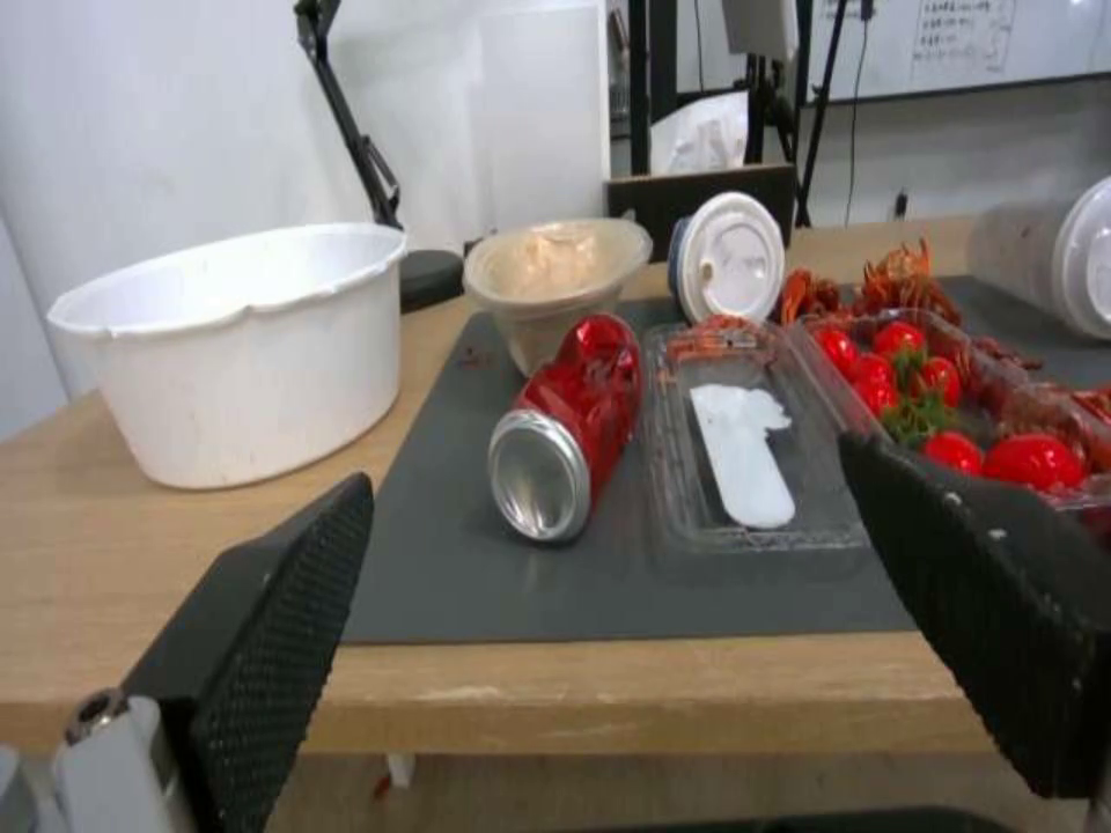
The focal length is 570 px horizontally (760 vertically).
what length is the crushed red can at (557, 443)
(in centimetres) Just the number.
13.8
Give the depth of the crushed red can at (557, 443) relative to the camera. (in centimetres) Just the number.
26.6
